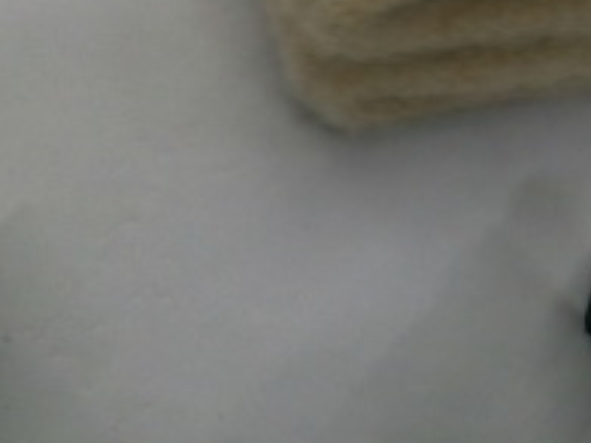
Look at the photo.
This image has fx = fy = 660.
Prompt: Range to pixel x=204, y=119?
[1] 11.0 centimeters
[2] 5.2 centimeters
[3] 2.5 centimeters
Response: [1] 11.0 centimeters

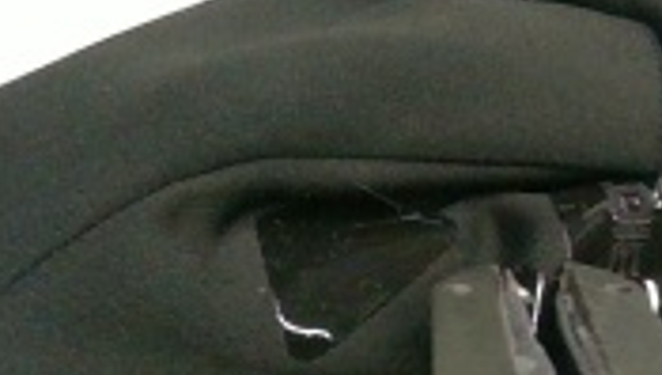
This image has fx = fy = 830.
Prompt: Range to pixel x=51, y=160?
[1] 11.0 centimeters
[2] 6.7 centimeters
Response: [1] 11.0 centimeters

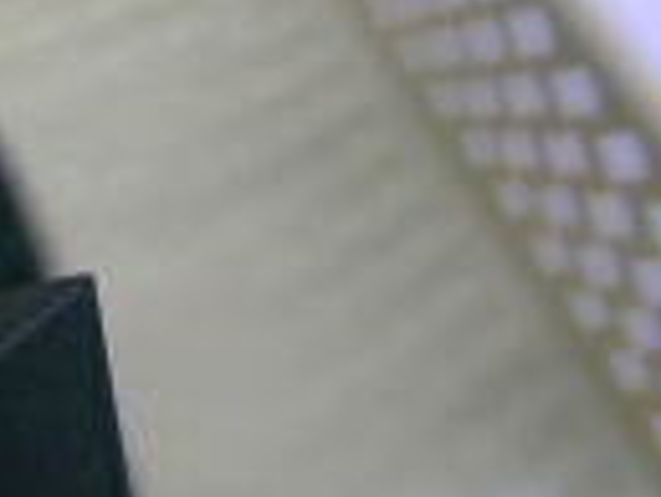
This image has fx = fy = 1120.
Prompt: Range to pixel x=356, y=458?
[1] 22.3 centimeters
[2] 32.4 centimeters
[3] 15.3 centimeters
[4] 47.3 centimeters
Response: [1] 22.3 centimeters

